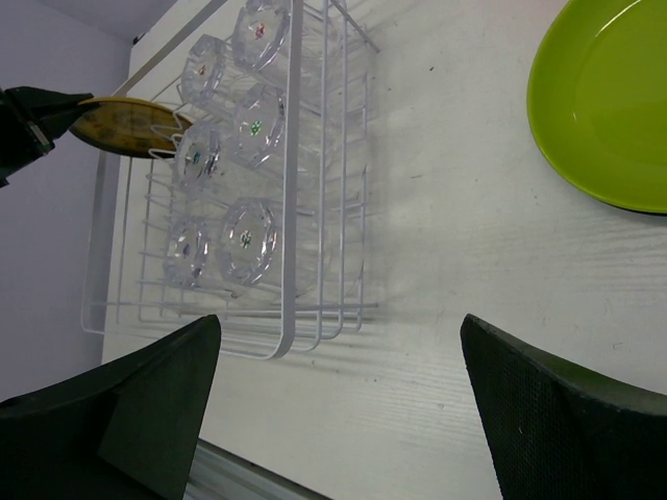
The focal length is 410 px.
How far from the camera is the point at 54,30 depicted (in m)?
0.773

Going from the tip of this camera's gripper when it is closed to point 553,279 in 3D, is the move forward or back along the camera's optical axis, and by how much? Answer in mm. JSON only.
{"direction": "forward", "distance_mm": 104}

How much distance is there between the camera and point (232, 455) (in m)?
0.462

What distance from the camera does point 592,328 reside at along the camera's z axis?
23.6 centimetres

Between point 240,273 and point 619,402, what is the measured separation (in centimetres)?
25.7

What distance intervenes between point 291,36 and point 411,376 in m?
0.260

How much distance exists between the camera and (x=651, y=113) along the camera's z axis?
219mm

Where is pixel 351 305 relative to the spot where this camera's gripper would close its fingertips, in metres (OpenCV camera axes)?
(0.010, 0.024, 0.201)

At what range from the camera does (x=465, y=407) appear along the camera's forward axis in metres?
0.283

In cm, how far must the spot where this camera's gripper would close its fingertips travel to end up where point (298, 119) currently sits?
16.9

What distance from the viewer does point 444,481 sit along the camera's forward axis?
0.287 metres

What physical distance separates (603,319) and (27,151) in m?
0.495

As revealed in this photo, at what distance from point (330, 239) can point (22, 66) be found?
742 millimetres

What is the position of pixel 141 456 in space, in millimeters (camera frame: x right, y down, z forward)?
(-45, 45, 90)

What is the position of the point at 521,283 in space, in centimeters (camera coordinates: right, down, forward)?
(11.7, 1.8, 26.6)

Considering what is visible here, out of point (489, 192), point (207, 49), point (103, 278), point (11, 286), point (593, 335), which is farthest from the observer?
point (103, 278)

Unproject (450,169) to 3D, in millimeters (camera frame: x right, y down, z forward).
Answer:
(83, -66, 311)

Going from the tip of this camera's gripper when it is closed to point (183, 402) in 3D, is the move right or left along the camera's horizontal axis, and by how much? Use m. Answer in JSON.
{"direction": "left", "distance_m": 0.043}

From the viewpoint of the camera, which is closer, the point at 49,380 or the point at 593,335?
the point at 593,335

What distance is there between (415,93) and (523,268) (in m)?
0.172

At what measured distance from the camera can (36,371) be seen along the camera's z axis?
2.408 ft

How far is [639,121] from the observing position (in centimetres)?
22.3

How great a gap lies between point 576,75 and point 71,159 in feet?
2.831

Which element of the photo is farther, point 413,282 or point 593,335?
point 413,282

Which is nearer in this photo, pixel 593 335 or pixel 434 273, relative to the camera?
pixel 593 335

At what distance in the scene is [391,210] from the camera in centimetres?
34.5

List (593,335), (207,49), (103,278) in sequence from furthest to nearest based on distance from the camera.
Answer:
(103,278) → (207,49) → (593,335)
